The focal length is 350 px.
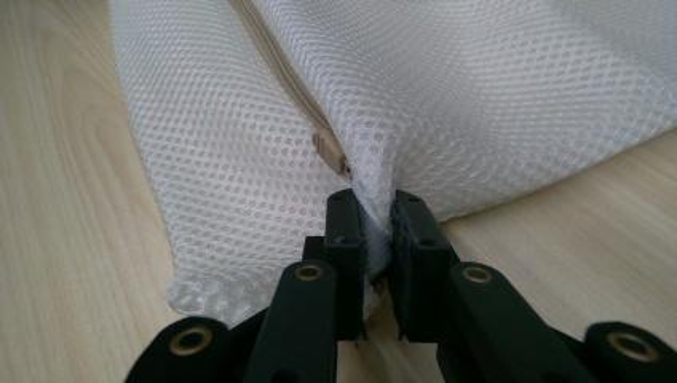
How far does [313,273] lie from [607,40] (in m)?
0.134

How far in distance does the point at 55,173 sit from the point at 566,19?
22.3 cm

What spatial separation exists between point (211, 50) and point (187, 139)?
48 mm

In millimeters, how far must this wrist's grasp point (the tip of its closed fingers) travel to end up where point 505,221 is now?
46

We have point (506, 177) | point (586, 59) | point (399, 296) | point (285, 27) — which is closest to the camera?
point (399, 296)

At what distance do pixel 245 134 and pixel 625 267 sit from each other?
5.11 inches

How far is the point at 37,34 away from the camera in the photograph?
0.208m

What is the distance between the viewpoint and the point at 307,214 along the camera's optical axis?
106 millimetres

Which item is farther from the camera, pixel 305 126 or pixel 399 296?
pixel 305 126

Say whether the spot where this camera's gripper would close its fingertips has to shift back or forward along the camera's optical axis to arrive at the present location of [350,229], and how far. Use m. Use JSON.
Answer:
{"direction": "back", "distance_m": 0.035}

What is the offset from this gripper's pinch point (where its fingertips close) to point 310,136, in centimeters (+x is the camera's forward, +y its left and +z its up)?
(0.7, 1.8, 2.5)

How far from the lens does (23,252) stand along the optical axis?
0.448ft

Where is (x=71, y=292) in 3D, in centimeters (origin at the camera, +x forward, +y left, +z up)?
(12.6, 9.8, -3.7)

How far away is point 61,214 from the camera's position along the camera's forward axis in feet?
0.469

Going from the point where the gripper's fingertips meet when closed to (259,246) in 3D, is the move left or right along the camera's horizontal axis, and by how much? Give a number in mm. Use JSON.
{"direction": "left", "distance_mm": 32}

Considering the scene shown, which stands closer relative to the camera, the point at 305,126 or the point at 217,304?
the point at 217,304

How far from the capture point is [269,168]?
117 millimetres

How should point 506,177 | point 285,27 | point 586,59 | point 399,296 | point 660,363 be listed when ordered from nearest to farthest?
point 660,363 → point 399,296 → point 506,177 → point 586,59 → point 285,27

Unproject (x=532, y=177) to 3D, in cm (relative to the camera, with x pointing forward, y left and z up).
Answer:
(9.9, -5.6, 0.4)

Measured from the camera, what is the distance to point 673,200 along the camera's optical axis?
0.111 m

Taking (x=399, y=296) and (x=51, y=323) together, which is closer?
(x=399, y=296)

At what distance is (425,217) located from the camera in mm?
82

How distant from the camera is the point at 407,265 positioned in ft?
0.240

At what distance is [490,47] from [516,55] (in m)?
0.013

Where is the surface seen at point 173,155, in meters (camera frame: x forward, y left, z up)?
(0.129, 0.061, 0.013)

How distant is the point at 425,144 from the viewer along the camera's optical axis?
9.9cm

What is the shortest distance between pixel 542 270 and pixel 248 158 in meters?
0.102
